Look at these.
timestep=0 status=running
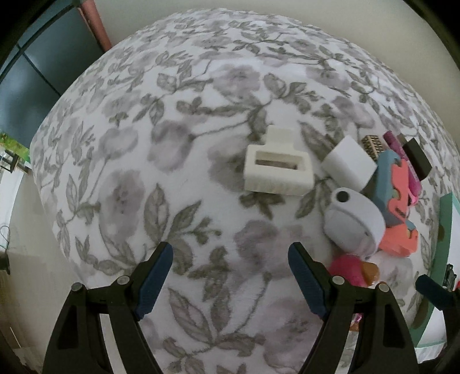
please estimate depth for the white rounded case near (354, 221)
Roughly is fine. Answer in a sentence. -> The distance from the camera to the white rounded case near (354, 221) comes out to 4 inches.
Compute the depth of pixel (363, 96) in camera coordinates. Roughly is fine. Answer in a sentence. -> Relative to the camera, pixel (363, 96) sits at a depth of 7 inches.
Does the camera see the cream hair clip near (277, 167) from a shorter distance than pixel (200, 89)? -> Yep
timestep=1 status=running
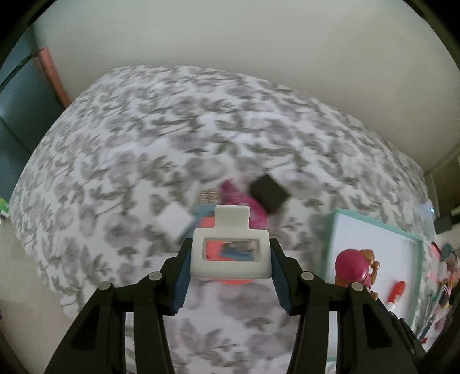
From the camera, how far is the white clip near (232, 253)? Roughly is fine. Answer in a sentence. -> The depth at the white clip near (232, 253) is 8 inches.
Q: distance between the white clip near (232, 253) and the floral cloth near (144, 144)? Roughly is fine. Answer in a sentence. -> As the crow flies, the white clip near (232, 253) to the floral cloth near (144, 144) is 10 inches.
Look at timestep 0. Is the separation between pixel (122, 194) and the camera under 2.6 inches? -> Nope
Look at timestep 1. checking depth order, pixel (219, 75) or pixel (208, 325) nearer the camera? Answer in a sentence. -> Between pixel (219, 75) and pixel (208, 325), the one closer to the camera is pixel (208, 325).
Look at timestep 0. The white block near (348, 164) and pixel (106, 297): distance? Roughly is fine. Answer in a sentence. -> Between the white block near (348, 164) and pixel (106, 297), the distance is 7 inches.
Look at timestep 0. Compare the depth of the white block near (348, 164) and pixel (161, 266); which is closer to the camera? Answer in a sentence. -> In the comparison between the white block near (348, 164) and pixel (161, 266), the closer to the camera is pixel (161, 266).
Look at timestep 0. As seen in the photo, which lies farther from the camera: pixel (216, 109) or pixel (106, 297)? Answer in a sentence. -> Seen from the camera, of pixel (216, 109) and pixel (106, 297) the further one is pixel (216, 109).
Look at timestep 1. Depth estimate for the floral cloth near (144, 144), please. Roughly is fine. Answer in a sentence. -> The range from the camera to the floral cloth near (144, 144) is 12 inches.
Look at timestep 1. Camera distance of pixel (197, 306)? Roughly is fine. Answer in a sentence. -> The camera is separated from pixel (197, 306) by 8 inches.
